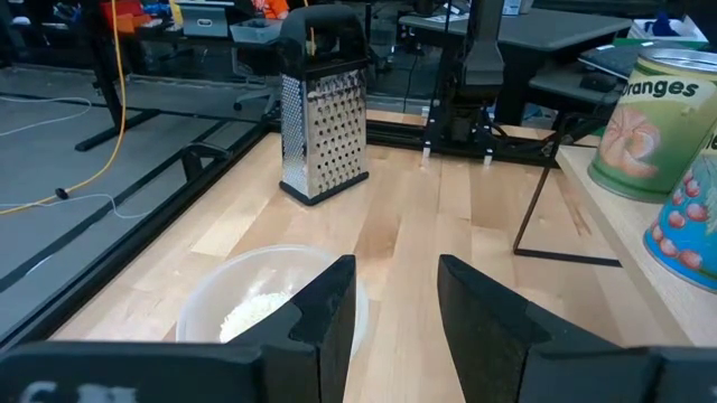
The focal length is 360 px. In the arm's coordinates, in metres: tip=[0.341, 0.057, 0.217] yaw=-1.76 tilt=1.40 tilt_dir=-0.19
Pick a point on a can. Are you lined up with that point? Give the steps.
Can: at (663, 119)
Spot straight below the gripper: below the image
Error right in the image ~ 0.199 m
Error up in the image ~ 0.162 m
Image right, in the arm's axes = (cos(yaw), sin(yaw)) = (cos(-1.76), sin(-1.76)) = (-0.188, -0.982)
Image up, in the arm's axes = (-sin(yaw), cos(yaw)) = (0.982, -0.188)
Move = error right * image right + error up * image up = 0.199 * (-0.188, -0.982) + 0.162 * (0.982, -0.188) = (0.122, -0.226) m
Goal = tip + move = (0.341, 0.057) + (0.122, -0.226) = (0.463, -0.169) m
Distance to move = sqrt(0.122**2 + (-0.226)**2) = 0.257 m
Lined up (within 0.02 m)? 0.257 >= 0.02, so no
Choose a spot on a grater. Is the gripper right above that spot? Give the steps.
Grater: at (322, 78)
Spot straight below the gripper: below the image
Error right in the image ~ -0.061 m
Error up in the image ~ 0.375 m
Image right, in the arm's axes = (cos(yaw), sin(yaw)) = (cos(-1.76), sin(-1.76)) = (-0.188, -0.982)
Image up, in the arm's axes = (-sin(yaw), cos(yaw)) = (0.982, -0.188)
Move = error right * image right + error up * image up = -0.061 * (-0.188, -0.982) + 0.375 * (0.982, -0.188) = (0.380, -0.011) m
Goal = tip + move = (0.341, 0.057) + (0.380, -0.011) = (0.721, 0.046) m
Distance to move = sqrt(0.380**2 + (-0.011)**2) = 0.380 m
Lined up (within 0.02 m)? 0.380 >= 0.02, so no
